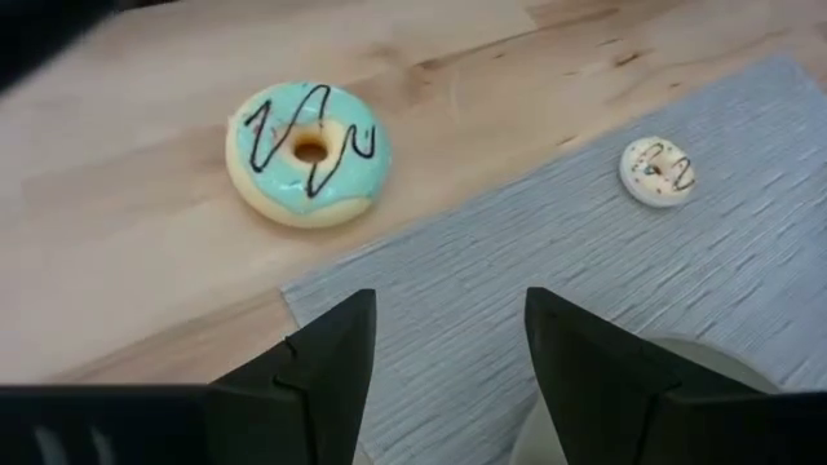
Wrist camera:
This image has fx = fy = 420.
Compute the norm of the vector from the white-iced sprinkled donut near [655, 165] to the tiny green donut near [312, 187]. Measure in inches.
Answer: Approximately 8.6 inches.
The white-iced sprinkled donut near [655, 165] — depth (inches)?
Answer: Approximately 10.7 inches.
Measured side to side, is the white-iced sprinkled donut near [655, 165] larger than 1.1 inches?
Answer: Yes.
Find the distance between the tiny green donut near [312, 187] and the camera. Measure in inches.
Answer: Approximately 7.9 inches.
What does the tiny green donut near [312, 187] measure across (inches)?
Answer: Approximately 3.2 inches.
